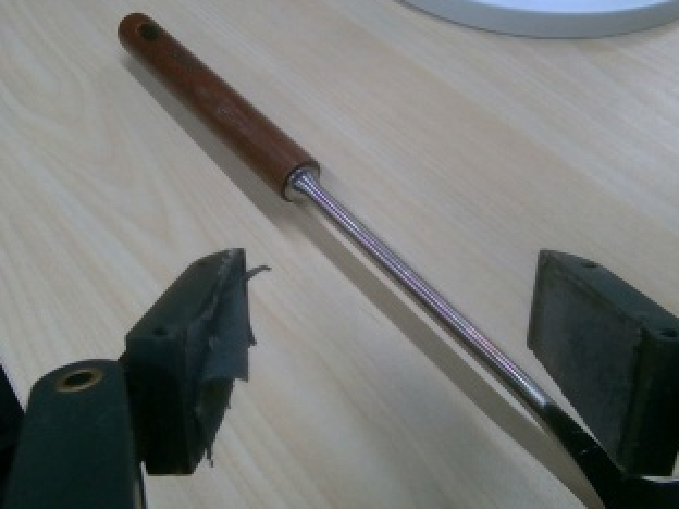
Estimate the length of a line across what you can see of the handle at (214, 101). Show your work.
Real size ≈ 1.6 cm
Edges: (200, 117), (228, 86)
Size in the image = √((228 - 200)² + (117 - 86)²) = 42 px
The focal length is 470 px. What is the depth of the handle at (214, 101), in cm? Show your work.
Depth = focal length × real size / size in the image = 470 × 1.6 / 42 = 17.9 cm
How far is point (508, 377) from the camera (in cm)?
13.1
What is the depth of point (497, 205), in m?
0.167
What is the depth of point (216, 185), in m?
0.176
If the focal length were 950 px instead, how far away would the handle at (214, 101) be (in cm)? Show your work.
Depth = focal length × real size / size in the image = 950 × 1.6 / 42 = 36.2 cm
